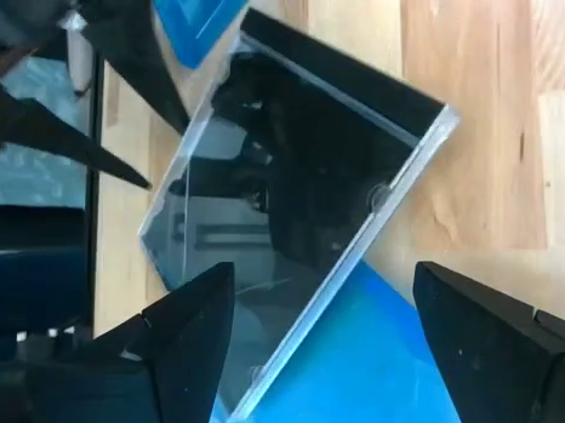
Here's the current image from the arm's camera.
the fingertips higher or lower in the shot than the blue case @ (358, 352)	Higher
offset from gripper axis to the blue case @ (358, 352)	Right: 0.012m; down: 0.043m
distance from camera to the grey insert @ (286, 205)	0.159m
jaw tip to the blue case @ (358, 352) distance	0.051m
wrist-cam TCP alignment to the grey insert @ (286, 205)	Left: 0.015m; up: 0.005m
